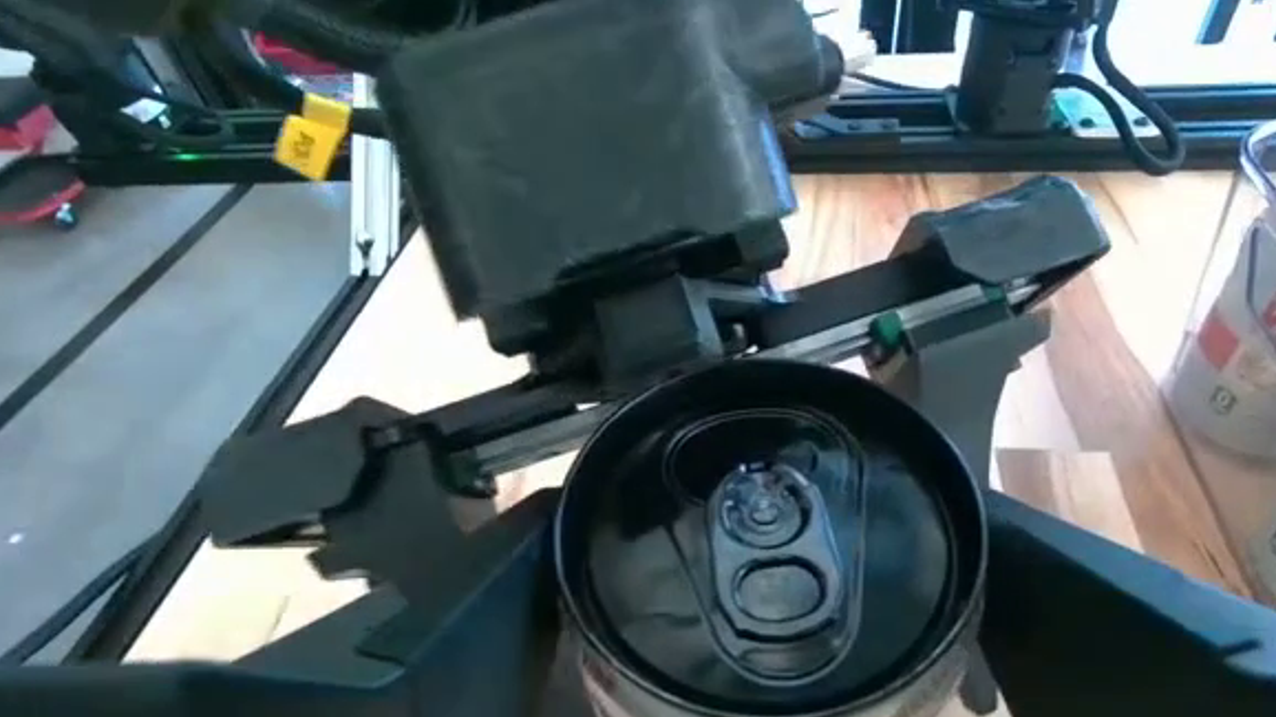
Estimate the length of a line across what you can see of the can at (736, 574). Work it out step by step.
Actual size ~ 5.1 cm
Edges: (559, 574), (981, 574)
Apparent size = 981 - 559 = 422 px
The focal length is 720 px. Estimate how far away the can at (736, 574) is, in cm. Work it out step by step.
Distance = focal length * actual size / apparent size = 720 * 5.1 / 422 = 8.7 cm
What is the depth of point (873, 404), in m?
0.100
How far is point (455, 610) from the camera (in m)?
0.067
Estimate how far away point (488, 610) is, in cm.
7.4
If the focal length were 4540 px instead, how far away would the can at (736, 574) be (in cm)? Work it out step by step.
Distance = focal length * actual size / apparent size = 4540 * 5.1 / 422 = 54.9 cm
